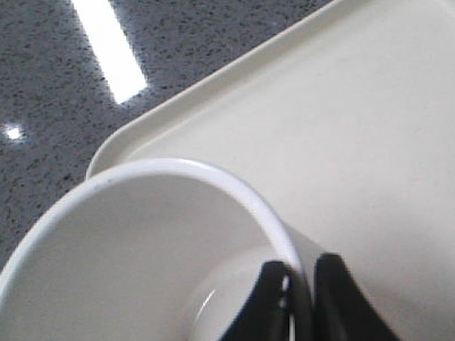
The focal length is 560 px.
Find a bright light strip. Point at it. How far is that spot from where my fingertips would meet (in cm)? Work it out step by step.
Where the fingertips would meet: at (312, 302), depth ~ 11.7 cm
Bright light strip: at (124, 76), depth ~ 32.6 cm
Forward = object depth - fingertip depth = 32.6 - 11.7 = 20.9 cm
Right of the fingertips ~ -10.4 cm
Down from the fingertips ~ -7.4 cm
Straight-line distance = sqrt(forward**2 + right**2 + down**2) = sqrt(20.9**2 + (-10.4)**2 + (-7.4)**2) = 24.5 cm
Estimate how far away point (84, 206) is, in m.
0.144
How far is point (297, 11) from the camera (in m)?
0.315
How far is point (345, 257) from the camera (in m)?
0.253
